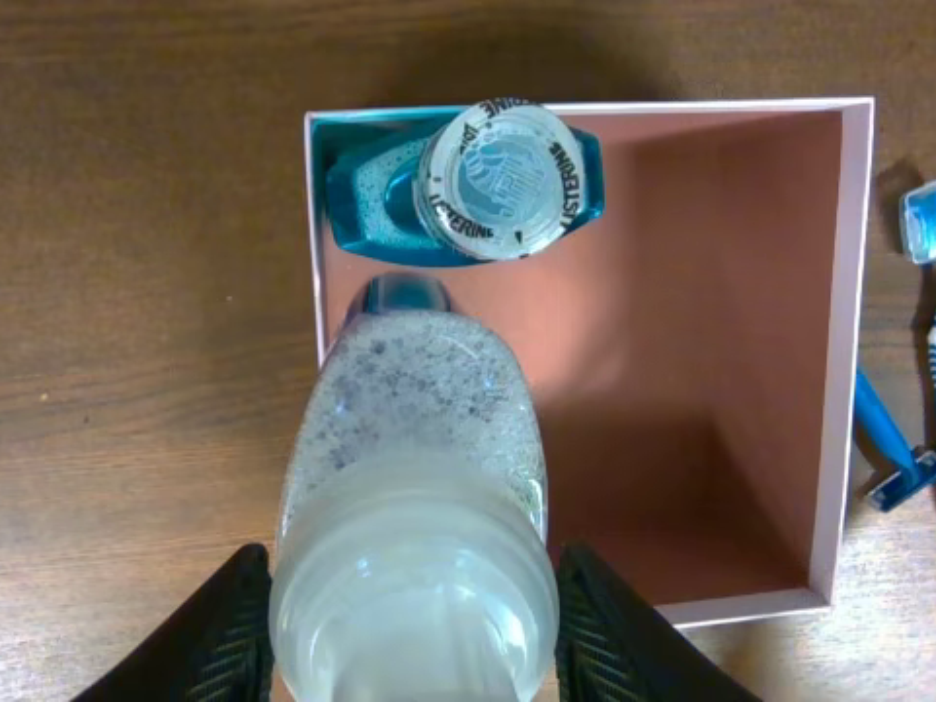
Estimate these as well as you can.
Please state the horizontal and vertical adjustment that aligns the gripper's axis with the blue mouthwash bottle. (Unit: mm) Positive means left and up.
=> -10, 47
Looking down the gripper's axis, how far ahead of the tips is the blue mouthwash bottle, in mm?
=> 53
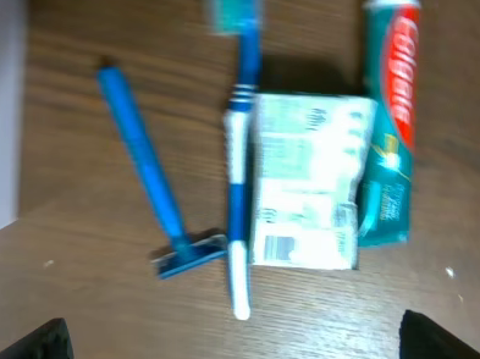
Please state the horizontal and vertical adjustment that aligns the gripper's axis with the red-and-green toothpaste tube. (Unit: mm) Positive means left and up.
=> -80, 77
Looking down the gripper's axis, how far ahead of the tips is the red-and-green toothpaste tube, in mm?
=> 134
